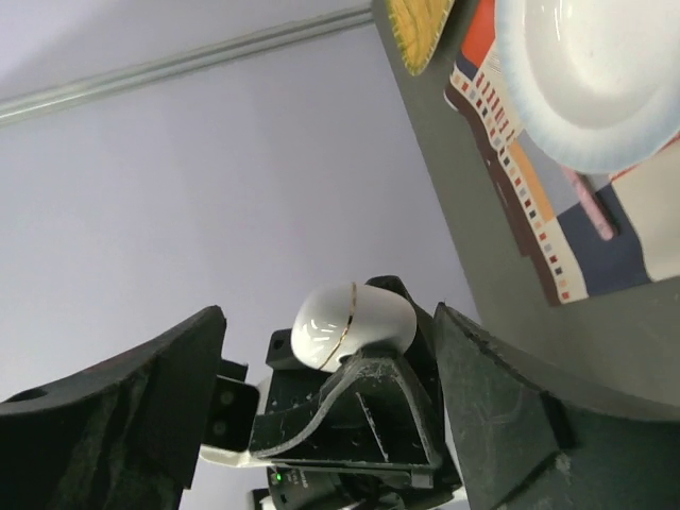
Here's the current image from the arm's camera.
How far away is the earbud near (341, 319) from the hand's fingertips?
5 mm
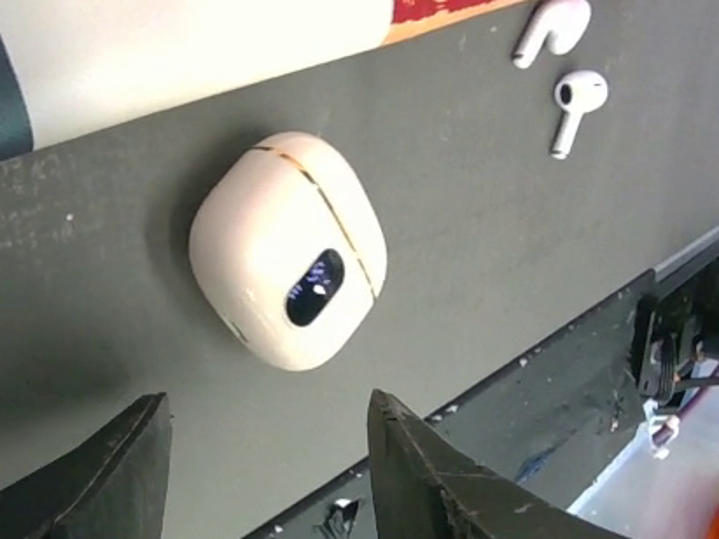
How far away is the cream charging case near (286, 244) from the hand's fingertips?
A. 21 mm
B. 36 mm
B
